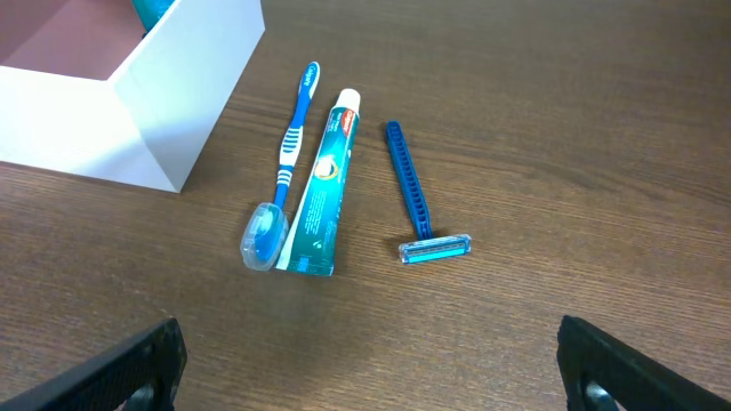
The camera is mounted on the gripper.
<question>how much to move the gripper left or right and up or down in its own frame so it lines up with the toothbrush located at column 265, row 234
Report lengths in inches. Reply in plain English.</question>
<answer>To center the toothbrush located at column 265, row 234 on the tool axis, the gripper moves 2.2 inches left and 1.3 inches down.</answer>
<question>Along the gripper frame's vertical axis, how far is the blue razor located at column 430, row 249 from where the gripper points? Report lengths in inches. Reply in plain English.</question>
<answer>The TCP, moving up or down in gripper coordinates to center on the blue razor located at column 430, row 249, needs to go 1.7 inches down.</answer>
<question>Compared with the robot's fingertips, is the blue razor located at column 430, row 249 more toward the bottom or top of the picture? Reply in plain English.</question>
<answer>The blue razor located at column 430, row 249 is nearer the top of the picture than the robot's fingertips.</answer>
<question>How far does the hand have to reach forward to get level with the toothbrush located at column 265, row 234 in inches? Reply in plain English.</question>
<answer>Approximately 4.5 inches.</answer>
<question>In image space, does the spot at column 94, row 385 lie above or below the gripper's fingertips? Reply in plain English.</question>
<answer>The spot at column 94, row 385 appears below the gripper's fingertips in the image.</answer>
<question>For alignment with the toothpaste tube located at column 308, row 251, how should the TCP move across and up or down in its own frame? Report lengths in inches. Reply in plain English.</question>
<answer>In gripper coordinates, pointing the fingers straight at the toothpaste tube located at column 308, row 251 calls for a shift of 1.3 inches left and 1.8 inches down.</answer>
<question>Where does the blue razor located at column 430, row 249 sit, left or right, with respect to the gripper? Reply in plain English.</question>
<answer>Right, judging by the image.</answer>
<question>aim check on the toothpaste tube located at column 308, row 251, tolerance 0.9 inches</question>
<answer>No</answer>
